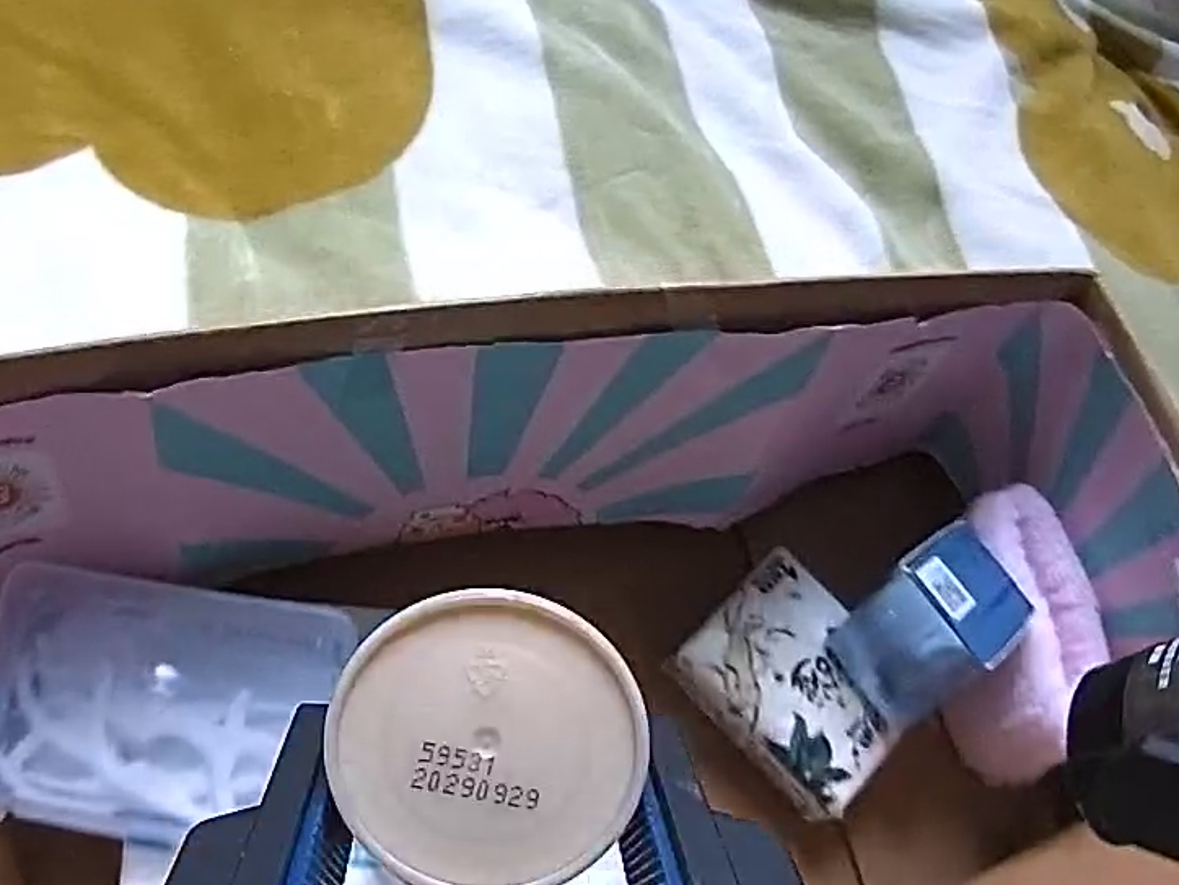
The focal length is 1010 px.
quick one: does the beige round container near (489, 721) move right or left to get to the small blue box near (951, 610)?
Right
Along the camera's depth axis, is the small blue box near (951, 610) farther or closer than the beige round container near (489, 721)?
Farther
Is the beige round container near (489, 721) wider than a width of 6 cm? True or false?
False
